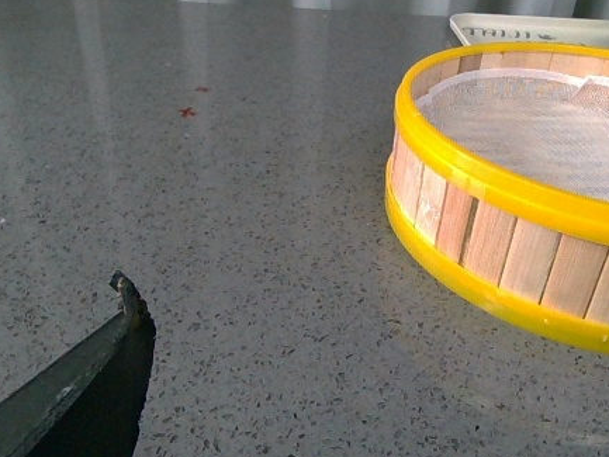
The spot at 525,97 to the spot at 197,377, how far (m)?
0.284
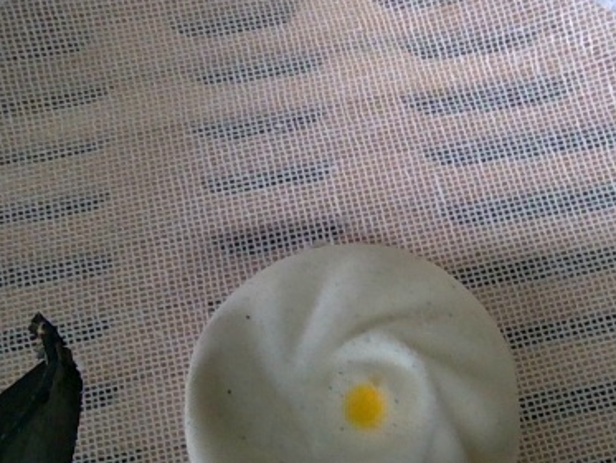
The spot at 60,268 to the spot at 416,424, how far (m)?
0.080
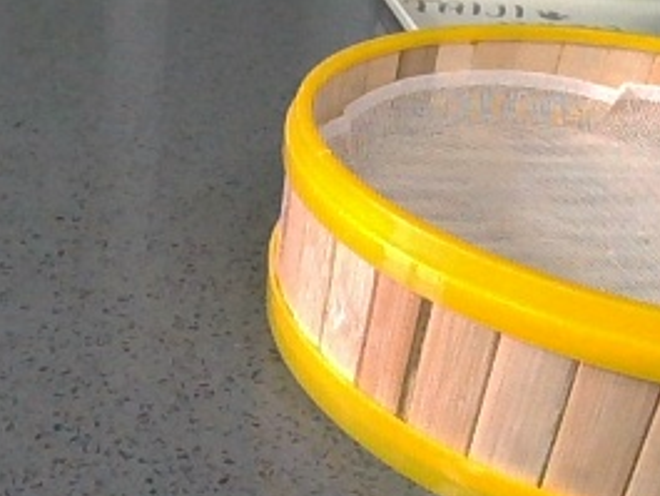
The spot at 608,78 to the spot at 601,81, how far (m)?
0.003
